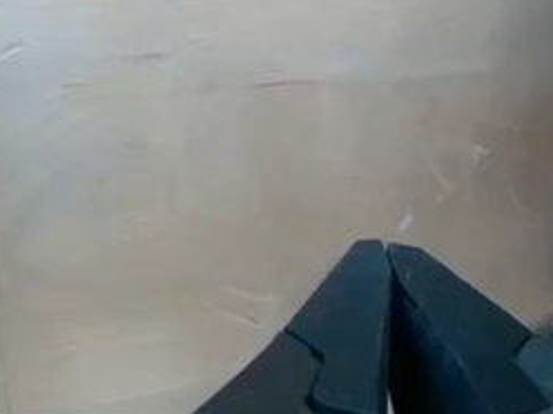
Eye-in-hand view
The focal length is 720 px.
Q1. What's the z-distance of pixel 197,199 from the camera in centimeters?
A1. 10.3

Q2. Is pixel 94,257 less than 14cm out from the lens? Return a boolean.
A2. True

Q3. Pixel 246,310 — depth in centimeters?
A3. 10.9

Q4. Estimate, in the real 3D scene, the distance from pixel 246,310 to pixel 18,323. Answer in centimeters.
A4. 3.1

